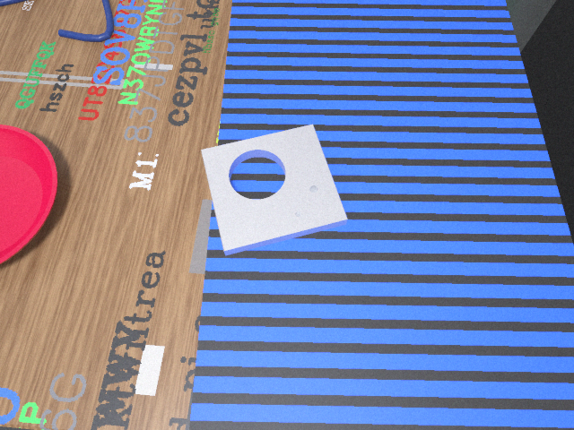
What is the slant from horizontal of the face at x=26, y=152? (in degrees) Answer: 40 degrees.
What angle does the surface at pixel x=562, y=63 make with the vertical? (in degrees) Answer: 0 degrees.
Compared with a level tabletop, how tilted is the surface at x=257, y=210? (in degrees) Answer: 0 degrees.
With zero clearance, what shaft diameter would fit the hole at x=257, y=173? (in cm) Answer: 4 centimeters.
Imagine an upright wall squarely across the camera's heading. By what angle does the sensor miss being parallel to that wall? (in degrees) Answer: 66 degrees.
